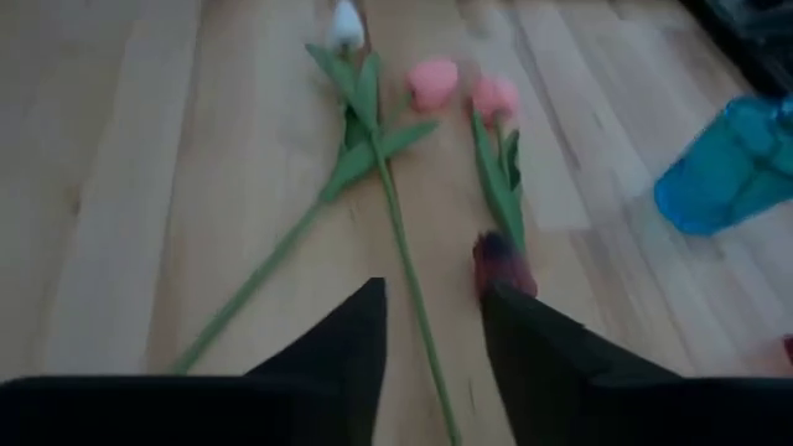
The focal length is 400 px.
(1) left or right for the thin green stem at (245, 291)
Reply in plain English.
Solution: With the gripper as reference, the thin green stem at (245, 291) sits to the left.
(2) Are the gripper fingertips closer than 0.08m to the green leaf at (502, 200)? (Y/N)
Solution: N
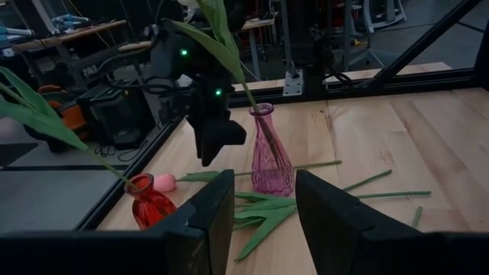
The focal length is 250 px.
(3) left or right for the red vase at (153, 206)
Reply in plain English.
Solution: With the gripper as reference, the red vase at (153, 206) sits to the left.
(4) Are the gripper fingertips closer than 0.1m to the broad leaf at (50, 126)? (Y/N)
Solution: N
